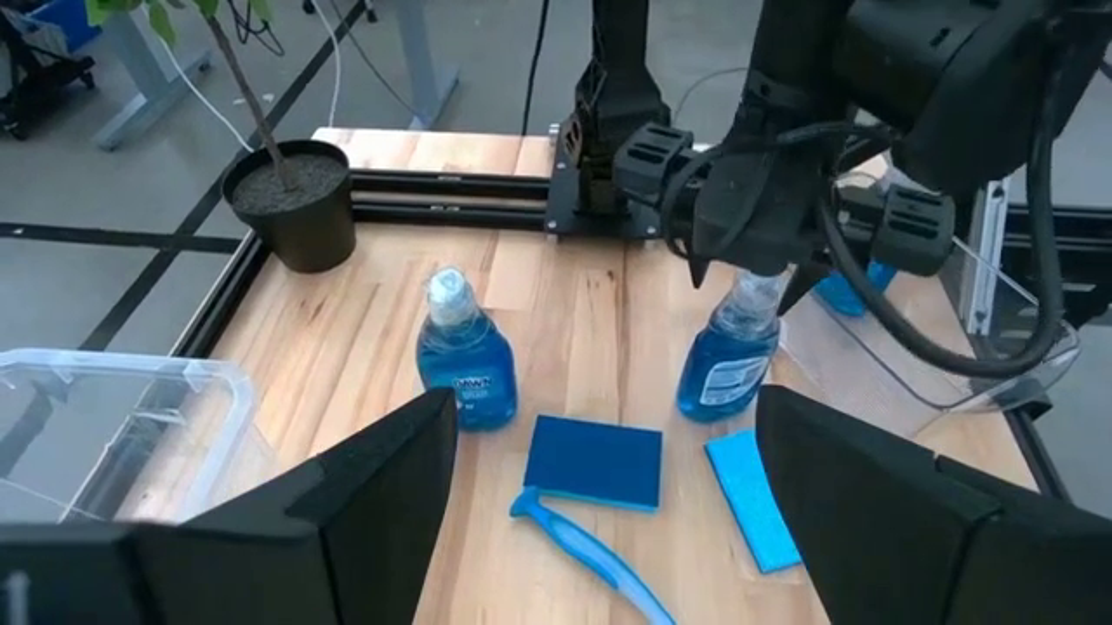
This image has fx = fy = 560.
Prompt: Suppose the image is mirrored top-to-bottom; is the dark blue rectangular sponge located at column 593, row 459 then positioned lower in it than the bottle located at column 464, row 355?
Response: no

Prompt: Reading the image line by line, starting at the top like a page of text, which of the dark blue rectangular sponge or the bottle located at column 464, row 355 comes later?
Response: the dark blue rectangular sponge

